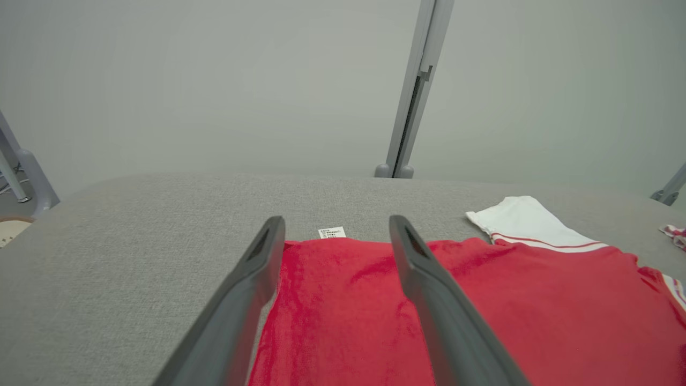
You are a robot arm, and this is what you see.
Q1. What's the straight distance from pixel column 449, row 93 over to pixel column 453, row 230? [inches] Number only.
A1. 19.5

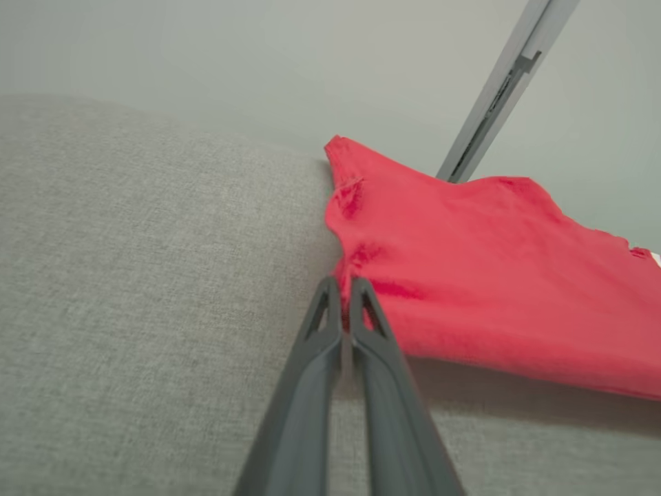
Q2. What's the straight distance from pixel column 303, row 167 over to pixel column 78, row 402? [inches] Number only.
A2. 9.4

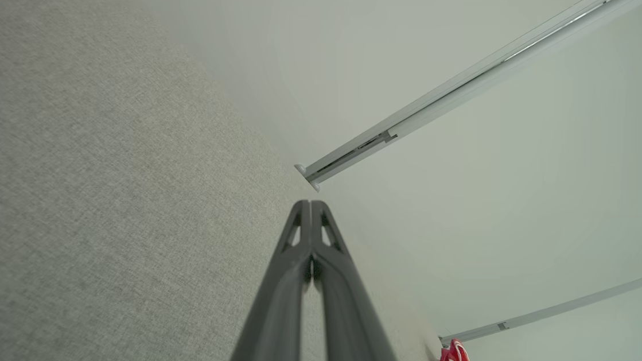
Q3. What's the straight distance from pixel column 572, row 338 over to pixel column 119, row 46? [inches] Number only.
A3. 67.5

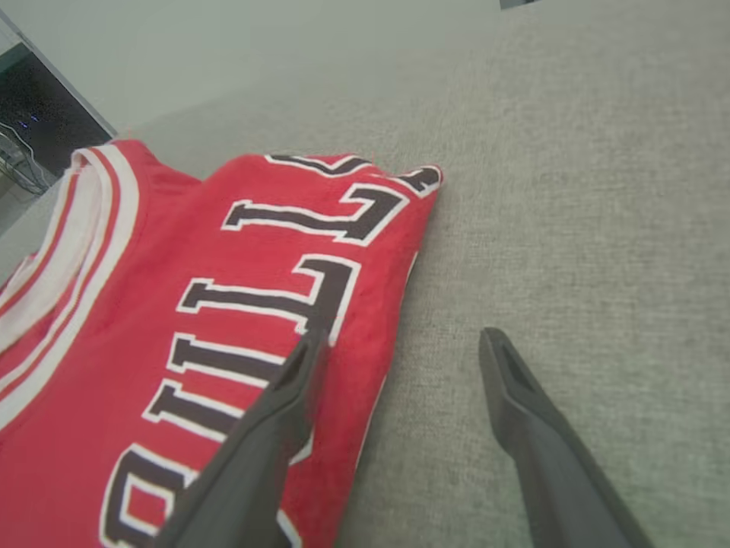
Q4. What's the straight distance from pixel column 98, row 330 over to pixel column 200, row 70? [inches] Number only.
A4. 32.8

